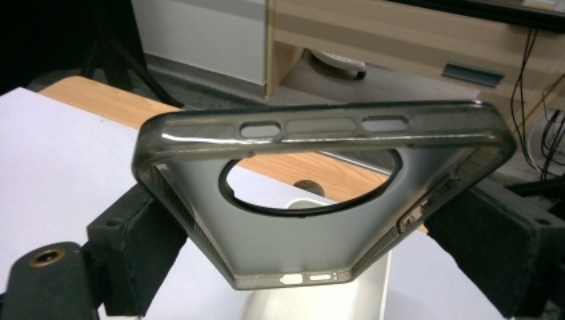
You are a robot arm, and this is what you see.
point-to-point distance the surface at (472, 179)–the surface at (179, 300) (millimeters) = 304
the surface at (249, 14) camera depth (millimeters) = 1350
more distant of the surface at (179, 300) / the surface at (517, 99) = surface at (517, 99)
sensor-to-surface at (228, 260) distance (millimeters) = 128
the surface at (472, 179) z distance from camera (millimeters) = 65
the surface at (228, 260) / the surface at (533, 64) distance (millimeters) = 1375
Euclidean distance the surface at (517, 99) to the surface at (249, 14) (millimeters) = 1192
farther from lens, the surface at (175, 30) or the surface at (533, 64) = surface at (175, 30)
